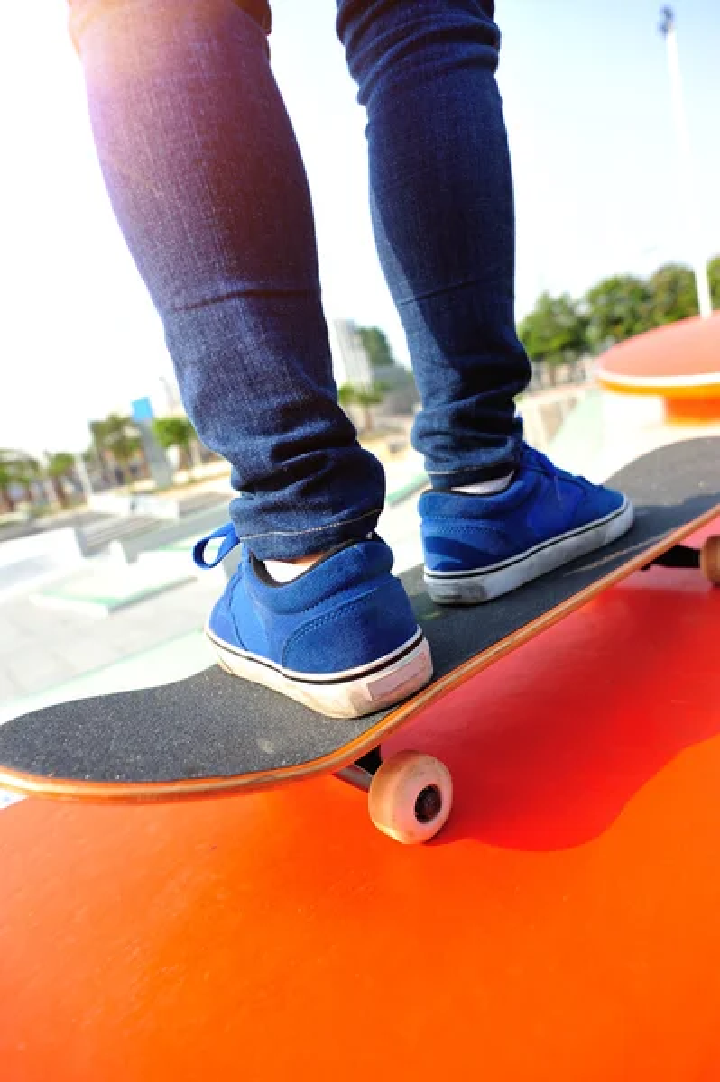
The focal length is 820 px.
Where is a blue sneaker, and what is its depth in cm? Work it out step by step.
Location: (322, 630)
Edge pixels: (195, 561), (432, 664)
Apparent size = sqrt((432 - 195)**2 + (664 - 561)**2) = 258 px
Real size ~ 16.9 cm
Depth = focal length * real size / apparent size = 820 * 16.9 / 258 = 53.7 cm
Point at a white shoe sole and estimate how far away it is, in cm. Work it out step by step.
Location: (338, 686)
Edge pixels: (222, 668), (428, 682)
Apparent size = sqrt((428 - 222)**2 + (682 - 668)**2) = 206 px
Real size ~ 13.5 cm
Depth = focal length * real size / apparent size = 820 * 13.5 / 206 = 53.7 cm
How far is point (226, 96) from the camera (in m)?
0.492
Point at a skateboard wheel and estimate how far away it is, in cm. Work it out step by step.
Location: (410, 797)
Edge pixels: (399, 841), (421, 754)
Apparent size = sqrt((421 - 399)**2 + (841 - 754)**2) = 90 px
Real size ~ 5.8 cm
Depth = focal length * real size / apparent size = 820 * 5.8 / 90 = 52.8 cm
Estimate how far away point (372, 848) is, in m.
0.552
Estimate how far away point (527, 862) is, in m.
0.509
